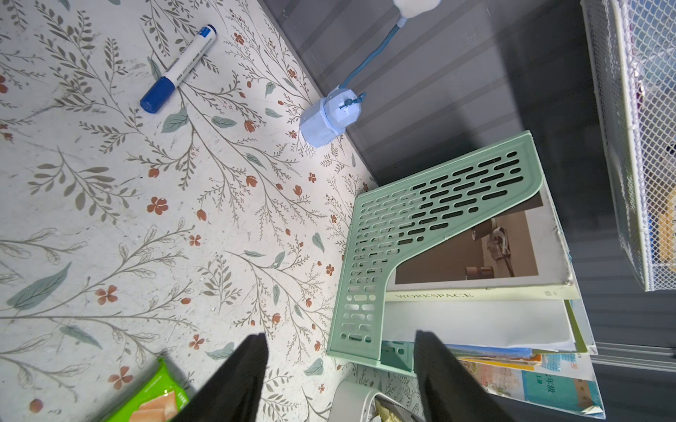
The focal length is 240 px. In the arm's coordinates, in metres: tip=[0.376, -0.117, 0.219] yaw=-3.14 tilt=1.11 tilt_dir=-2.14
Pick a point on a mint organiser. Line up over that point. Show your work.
Mint organiser: at (416, 211)
Going straight down, the gripper lands at: (178, 327)
Offset right in the picture ≈ 0.234 m
Offset up in the picture ≈ 0.139 m
Picture right, in the arm's axes = (cos(yaw), sin(yaw)) = (cos(-3.14), sin(-3.14)) = (-1.000, -0.002)
Picture up, in the arm's axes = (-sin(yaw), cos(yaw)) = (0.002, -1.000)
Move = offset right · picture right + offset up · picture up = 0.234 · (-1.000, -0.002) + 0.139 · (0.002, -1.000) = (-0.234, -0.139) m
Goal = tip + move = (0.376, -0.117) + (-0.234, -0.139) = (0.142, -0.256) m
Length of the move = √((-0.234)² + (-0.139)²) = 0.272 m
Lined up already (within 0.02 m)? 0.272 ≥ 0.02, so no
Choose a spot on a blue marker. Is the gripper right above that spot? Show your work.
Blue marker: at (167, 82)
Going straight down, the gripper lands at: (178, 327)
Offset right in the picture ≈ -0.064 m
Offset up in the picture ≈ 0.220 m
Picture right, in the arm's axes = (cos(yaw), sin(yaw)) = (cos(-3.14), sin(-3.14)) = (-1.000, -0.002)
Picture up, in the arm's axes = (-sin(yaw), cos(yaw)) = (0.002, -1.000)
Move = offset right · picture right + offset up · picture up = -0.064 · (-1.000, -0.002) + 0.220 · (0.002, -1.000) = (0.064, -0.220) m
Goal = tip + move = (0.376, -0.117) + (0.064, -0.220) = (0.440, -0.337) m
Length of the move = √(0.064² + (-0.220)²) = 0.229 m
Lined up (within 0.02 m)? 0.229 ≥ 0.02, so no
